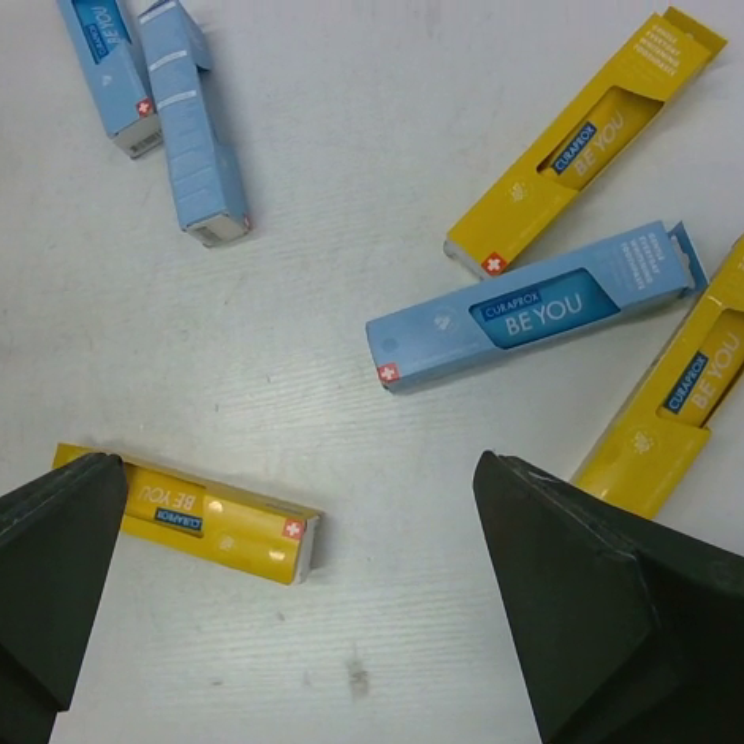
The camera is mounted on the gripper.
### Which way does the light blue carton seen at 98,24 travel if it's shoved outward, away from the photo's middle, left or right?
left

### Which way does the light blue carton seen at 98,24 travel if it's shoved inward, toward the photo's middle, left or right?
right

